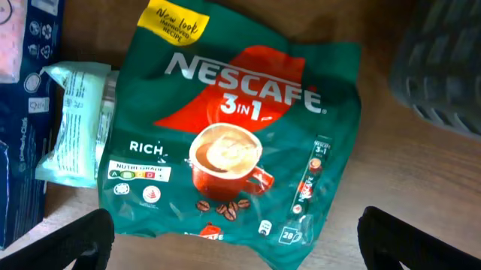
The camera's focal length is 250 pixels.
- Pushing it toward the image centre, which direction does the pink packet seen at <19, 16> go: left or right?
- Right
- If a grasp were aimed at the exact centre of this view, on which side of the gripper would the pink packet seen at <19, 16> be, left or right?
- Left
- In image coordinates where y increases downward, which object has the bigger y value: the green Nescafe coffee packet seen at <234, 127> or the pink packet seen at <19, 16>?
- The green Nescafe coffee packet
